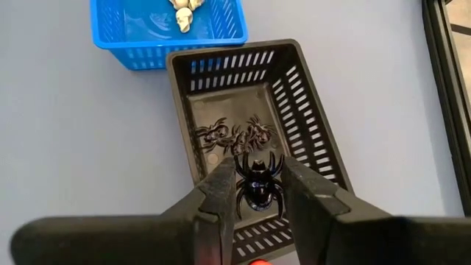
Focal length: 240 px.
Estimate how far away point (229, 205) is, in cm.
7.5
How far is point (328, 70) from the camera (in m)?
0.279
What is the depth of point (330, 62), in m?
0.283
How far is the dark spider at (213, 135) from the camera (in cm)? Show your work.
Actual size ≈ 2.5 cm
Opposite edges: (204, 140), (228, 130)
Size in the image = sqrt((228 - 204)^2 + (140 - 130)^2) = 26 px
Distance = focal length * actual size / size in the image = 240 * 2.5 / 26 = 23.1 cm
